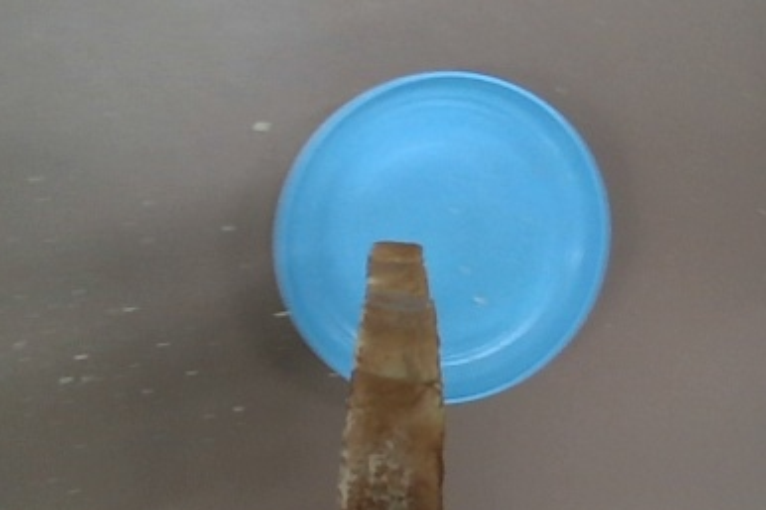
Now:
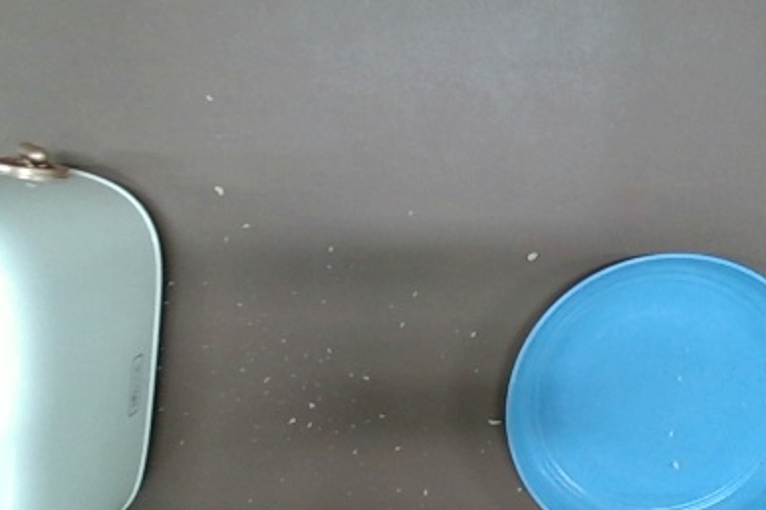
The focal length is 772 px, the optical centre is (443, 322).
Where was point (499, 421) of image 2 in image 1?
[284, 311]
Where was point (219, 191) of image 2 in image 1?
out of view
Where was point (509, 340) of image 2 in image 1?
[268, 223]
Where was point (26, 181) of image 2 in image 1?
out of view
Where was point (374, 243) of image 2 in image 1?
[81, 158]
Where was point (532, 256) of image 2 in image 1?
[261, 126]
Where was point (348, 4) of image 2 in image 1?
out of view
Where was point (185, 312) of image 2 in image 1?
out of view
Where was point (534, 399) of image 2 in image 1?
[314, 277]
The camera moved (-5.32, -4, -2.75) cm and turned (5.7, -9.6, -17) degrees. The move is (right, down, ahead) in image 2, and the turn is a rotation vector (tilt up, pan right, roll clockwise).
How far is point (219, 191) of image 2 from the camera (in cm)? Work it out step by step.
Match in image 1: out of view, so can't triangulate
Depth by eye ≈ 47.1 cm
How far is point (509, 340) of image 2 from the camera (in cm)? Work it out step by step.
Match in image 1: (268, 223)
Lens distortion: small
Corrected for the turn = (268, 223) rotated by (-5.7, 9.6, 17) degrees = (424, 274)
Parallax in x = 424 - 509 = -85 px
Pixels from centre = 424 - 443 = -19 px
Depth = (focal length × move right - pixels from centre × move ahead) / parallax = (772 × (-5.32) - (-19) × (-2.75)) / (-85) = (-4107.04 - 52.25) / (-85) = -4159.29 / (-85) = 48.9 cm
